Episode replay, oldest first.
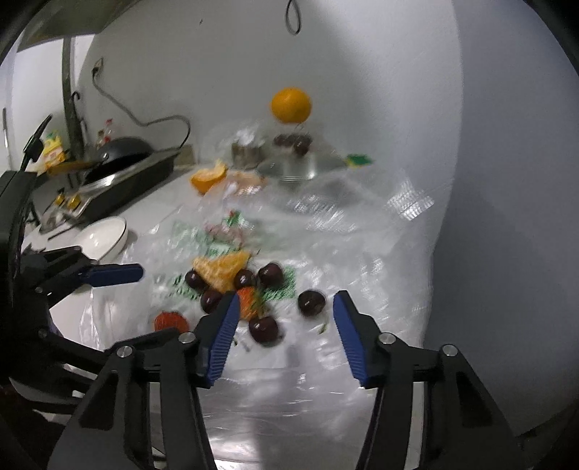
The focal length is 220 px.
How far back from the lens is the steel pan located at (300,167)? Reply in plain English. It's 15.8 in away.
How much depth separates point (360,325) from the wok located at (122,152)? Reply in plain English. Approximately 17.6 in.
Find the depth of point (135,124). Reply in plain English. Approximately 27.6 in.
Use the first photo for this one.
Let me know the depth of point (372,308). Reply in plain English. About 6.5 in.
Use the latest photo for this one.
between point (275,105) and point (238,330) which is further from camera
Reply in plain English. Point (275,105) is the farther one.
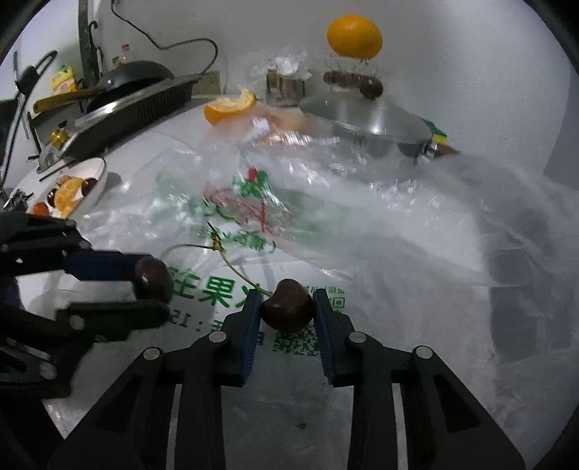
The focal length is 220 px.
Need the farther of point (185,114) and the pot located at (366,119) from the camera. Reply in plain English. Point (185,114).
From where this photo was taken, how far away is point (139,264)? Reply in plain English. I'd estimate 3.9 in.
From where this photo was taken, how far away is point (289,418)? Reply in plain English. Close to 3.7 in.
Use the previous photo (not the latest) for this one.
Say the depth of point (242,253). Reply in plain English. The camera is 8.8 in from point (242,253).
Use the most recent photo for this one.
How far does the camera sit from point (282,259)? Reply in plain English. The depth is 6.5 in.
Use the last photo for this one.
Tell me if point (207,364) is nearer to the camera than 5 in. Yes
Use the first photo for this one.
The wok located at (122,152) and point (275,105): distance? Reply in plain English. Best guess: 20.1 in.
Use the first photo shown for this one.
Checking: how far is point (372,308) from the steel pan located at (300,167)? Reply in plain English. Somewhere around 12.0 in.
